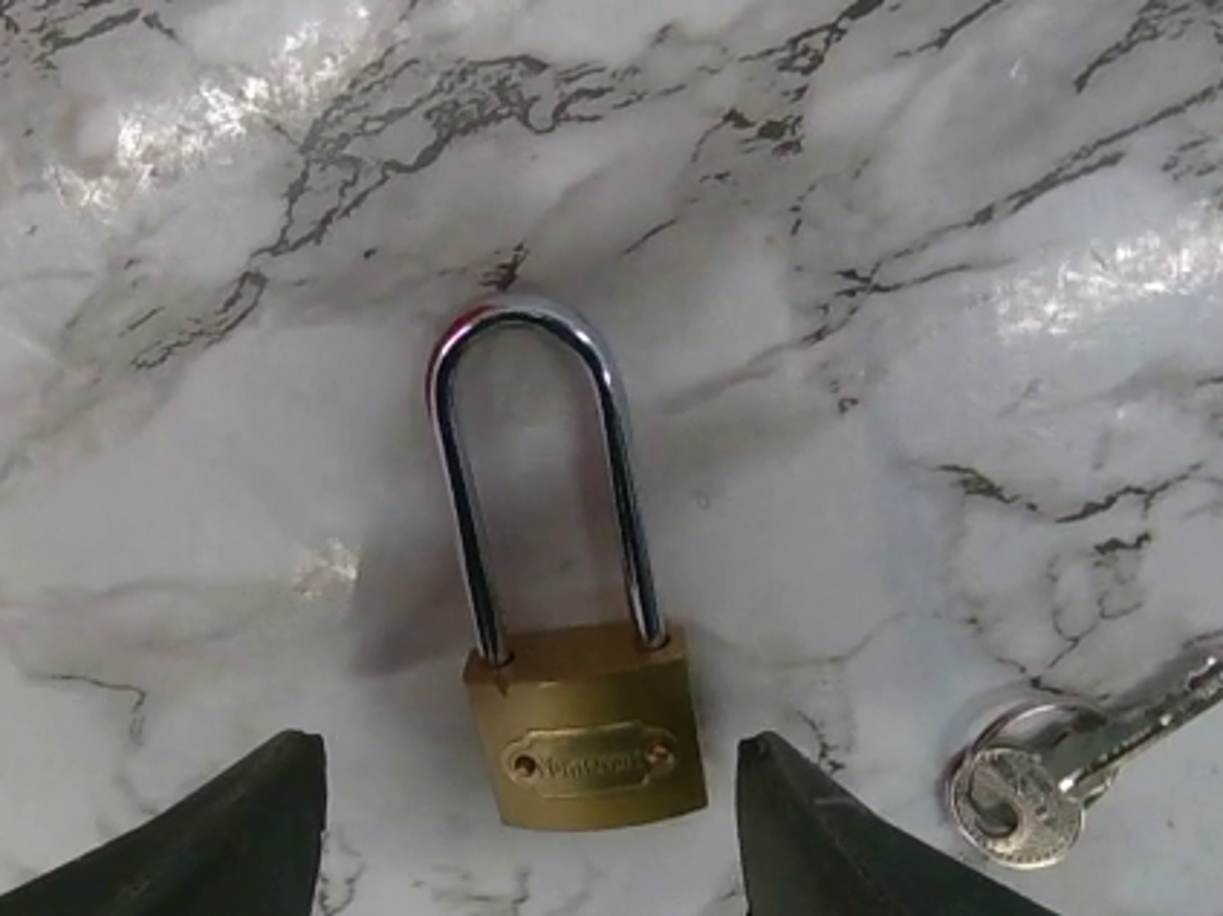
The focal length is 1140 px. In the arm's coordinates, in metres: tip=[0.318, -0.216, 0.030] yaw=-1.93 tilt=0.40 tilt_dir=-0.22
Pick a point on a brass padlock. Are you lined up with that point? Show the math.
Brass padlock: pixel (585, 712)
Where the gripper would land: (531, 736)
Offset right in the image ≈ 0.007 m
Offset up in the image ≈ 0.004 m
Image right, in the arm's axes = (cos(yaw), sin(yaw)) = (cos(-1.93), sin(-1.93)) = (-0.352, -0.936)
Image up, in the arm's axes = (-sin(yaw), cos(yaw)) = (0.936, -0.352)
Move = offset right × image right + offset up × image up = 0.007 × (-0.352, -0.936) + 0.004 × (0.936, -0.352) = (0.001, -0.008) m
Goal = tip + move = (0.318, -0.216) + (0.001, -0.008) = (0.319, -0.224) m
Length of the move = √(0.001² + (-0.008)²) = 0.008 m
Lined up (within 0.02 m)? 0.008 < 0.02, so yes
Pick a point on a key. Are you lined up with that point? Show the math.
Key: pixel (1022, 784)
Where the gripper would land: (531, 736)
Offset right in the image ≈ 0.069 m
Offset up in the image ≈ -0.011 m
Image right, in the arm's axes = (cos(yaw), sin(yaw)) = (cos(-1.93), sin(-1.93)) = (-0.352, -0.936)
Image up, in the arm's axes = (-sin(yaw), cos(yaw)) = (0.936, -0.352)
Move = offset right × image right + offset up × image up = 0.069 × (-0.352, -0.936) + (-0.011) × (0.936, -0.352) = (-0.035, -0.061) m
Goal = tip + move = (0.318, -0.216) + (-0.035, -0.061) = (0.283, -0.277) m
Length of the move = √((-0.035)² + (-0.061)²) = 0.070 m
Lined up (within 0.02 m)? 0.070 ≥ 0.02, so no
